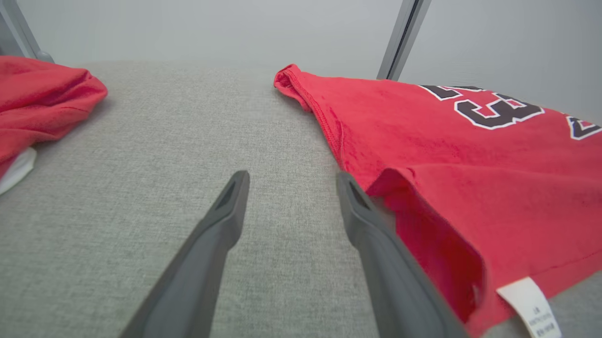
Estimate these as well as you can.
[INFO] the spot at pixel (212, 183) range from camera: 16.4 centimeters
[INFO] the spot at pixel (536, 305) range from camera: 11.2 centimeters
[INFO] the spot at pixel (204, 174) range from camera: 17.0 centimeters
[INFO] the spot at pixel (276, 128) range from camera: 21.8 centimeters
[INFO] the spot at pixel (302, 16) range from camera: 55.7 centimeters
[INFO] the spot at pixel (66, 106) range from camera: 18.5 centimeters
